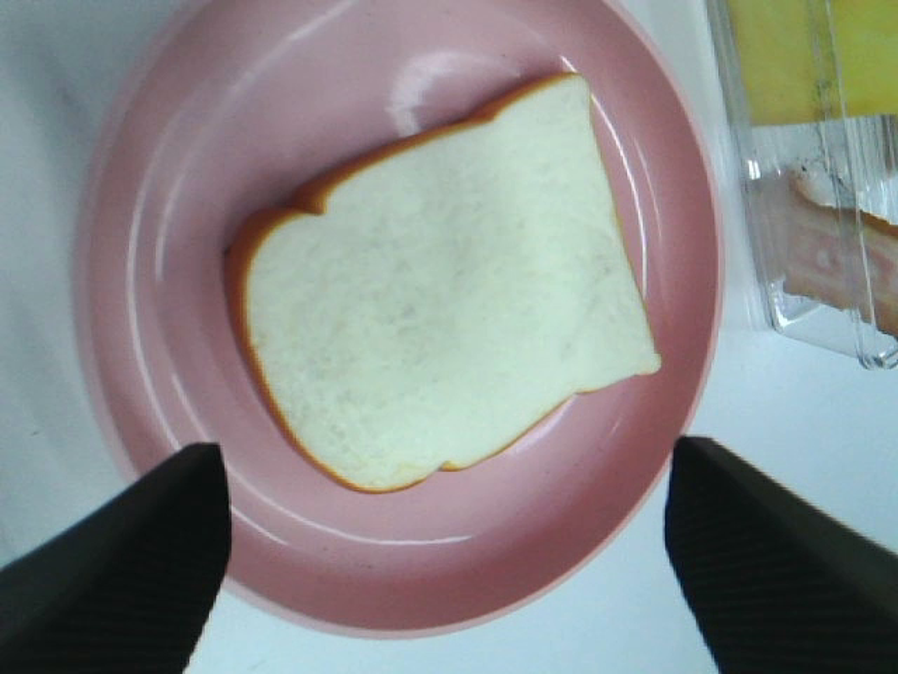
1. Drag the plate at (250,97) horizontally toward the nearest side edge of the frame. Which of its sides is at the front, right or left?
left
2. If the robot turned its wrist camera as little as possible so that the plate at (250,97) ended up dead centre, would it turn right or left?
left
